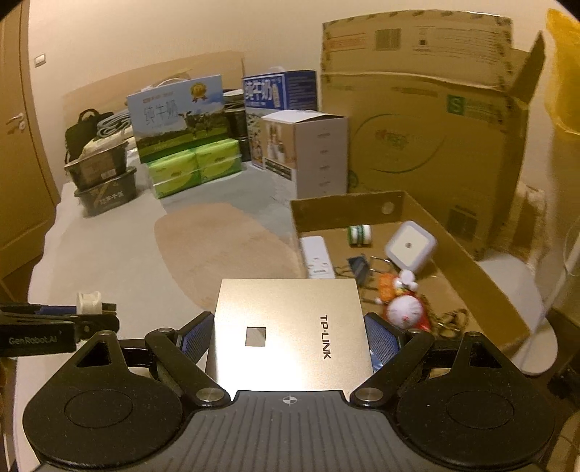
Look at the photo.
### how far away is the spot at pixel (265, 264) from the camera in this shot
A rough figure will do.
415 millimeters

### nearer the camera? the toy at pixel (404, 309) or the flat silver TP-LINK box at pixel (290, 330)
the flat silver TP-LINK box

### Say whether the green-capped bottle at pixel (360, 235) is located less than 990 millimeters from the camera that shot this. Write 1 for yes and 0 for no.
1

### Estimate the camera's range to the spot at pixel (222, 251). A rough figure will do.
448 millimeters

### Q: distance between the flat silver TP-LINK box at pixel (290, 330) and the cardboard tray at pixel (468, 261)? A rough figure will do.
285 millimeters

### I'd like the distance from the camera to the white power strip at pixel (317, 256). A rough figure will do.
386 millimeters

